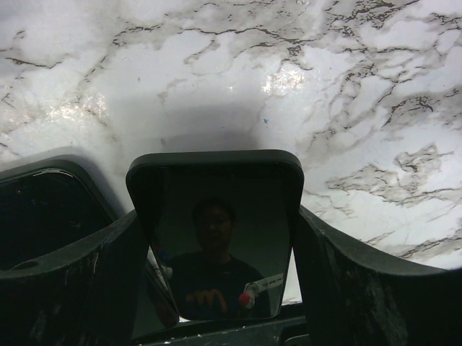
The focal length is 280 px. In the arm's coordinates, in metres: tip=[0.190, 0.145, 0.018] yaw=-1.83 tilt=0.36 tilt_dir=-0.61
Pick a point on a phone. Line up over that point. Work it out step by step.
Phone: at (217, 212)
Spot straight below the gripper: (221, 211)
Gap right in the image ≈ -0.004 m
Gap up in the image ≈ 0.019 m
Image right, in the arm's axes = (cos(yaw), sin(yaw)) = (cos(-1.83), sin(-1.83)) = (-0.256, -0.967)
Image up, in the arm's axes = (-sin(yaw), cos(yaw)) = (0.967, -0.256)
Move = gap right × image right + gap up × image up = -0.004 × (-0.256, -0.967) + 0.019 × (0.967, -0.256) = (0.019, -0.001) m
Target = tip + move = (0.190, 0.145) + (0.019, -0.001) = (0.209, 0.144) m
Distance to move = √(0.019² + (-0.001)²) = 0.019 m
Lined up before the move (within 0.02 m)? 0.019 < 0.02, so yes
